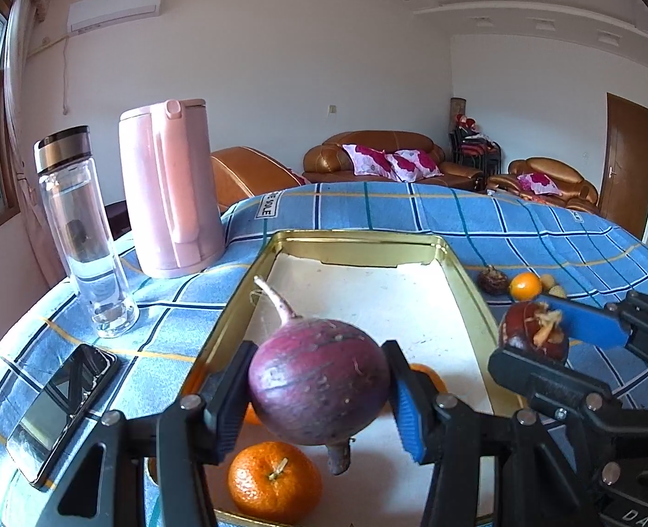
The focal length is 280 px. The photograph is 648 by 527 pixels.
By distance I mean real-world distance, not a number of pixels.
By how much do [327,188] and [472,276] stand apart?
0.873ft

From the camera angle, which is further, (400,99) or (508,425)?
(400,99)

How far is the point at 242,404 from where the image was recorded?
3.33 inches

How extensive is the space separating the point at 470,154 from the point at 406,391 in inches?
164.23

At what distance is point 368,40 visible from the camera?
2.527m

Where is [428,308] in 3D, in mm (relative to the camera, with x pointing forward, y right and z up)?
(264, 104, -44)

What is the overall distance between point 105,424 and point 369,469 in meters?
0.137

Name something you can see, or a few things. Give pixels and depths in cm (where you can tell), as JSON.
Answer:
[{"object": "phone", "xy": [62, 410]}, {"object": "pink kettle", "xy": [170, 190], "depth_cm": 25.3}, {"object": "mandarin", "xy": [274, 481], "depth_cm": 9.4}, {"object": "round purple radish", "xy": [320, 380], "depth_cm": 7.8}, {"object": "gold tin tray", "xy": [355, 237], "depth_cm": 32.3}, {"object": "glass bottle", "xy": [82, 232]}]

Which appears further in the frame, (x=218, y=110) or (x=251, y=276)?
(x=218, y=110)

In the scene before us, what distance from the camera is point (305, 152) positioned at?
268.6 centimetres

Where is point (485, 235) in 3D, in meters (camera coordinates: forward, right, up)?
(0.395, 0.257, 0.046)

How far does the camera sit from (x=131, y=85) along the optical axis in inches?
59.41

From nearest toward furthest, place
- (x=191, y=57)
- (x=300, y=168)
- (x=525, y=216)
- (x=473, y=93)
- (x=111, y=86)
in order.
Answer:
1. (x=525, y=216)
2. (x=111, y=86)
3. (x=191, y=57)
4. (x=300, y=168)
5. (x=473, y=93)

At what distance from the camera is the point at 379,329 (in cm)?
24.0

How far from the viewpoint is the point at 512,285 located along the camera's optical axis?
0.271m

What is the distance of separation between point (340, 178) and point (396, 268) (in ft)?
6.858

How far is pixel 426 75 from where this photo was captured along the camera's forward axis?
3193mm

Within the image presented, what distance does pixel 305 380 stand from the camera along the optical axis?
0.078 m
